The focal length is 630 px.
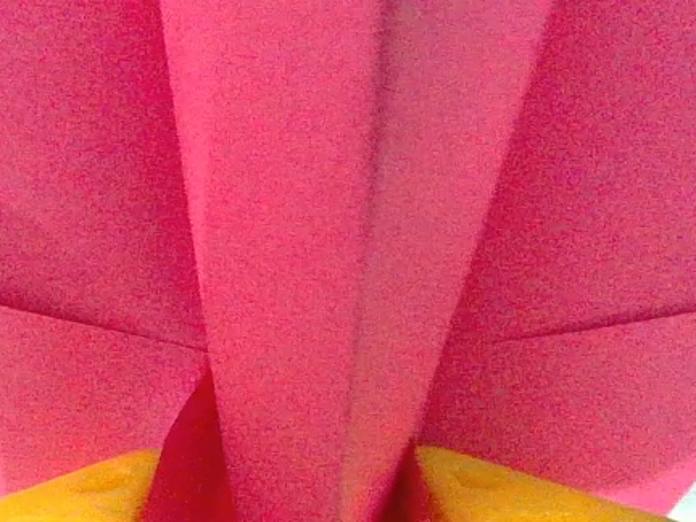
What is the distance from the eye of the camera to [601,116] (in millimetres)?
75

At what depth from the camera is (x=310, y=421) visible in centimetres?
6.5

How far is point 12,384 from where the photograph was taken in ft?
0.273

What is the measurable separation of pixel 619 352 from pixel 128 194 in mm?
66

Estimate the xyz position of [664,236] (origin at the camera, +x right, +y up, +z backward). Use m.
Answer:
(0.038, 0.003, -0.081)

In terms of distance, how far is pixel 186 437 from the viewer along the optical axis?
0.078m

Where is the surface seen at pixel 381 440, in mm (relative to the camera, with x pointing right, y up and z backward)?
(4, -20, -73)

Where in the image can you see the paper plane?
(308, 178)

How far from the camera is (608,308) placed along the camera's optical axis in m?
0.083

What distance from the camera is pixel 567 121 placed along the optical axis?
2.93 inches

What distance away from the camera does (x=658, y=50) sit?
7.3 cm

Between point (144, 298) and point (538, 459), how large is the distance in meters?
0.058

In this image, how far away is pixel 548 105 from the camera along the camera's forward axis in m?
0.073

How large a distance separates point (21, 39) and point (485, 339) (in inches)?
2.67

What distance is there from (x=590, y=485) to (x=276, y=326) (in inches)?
2.22
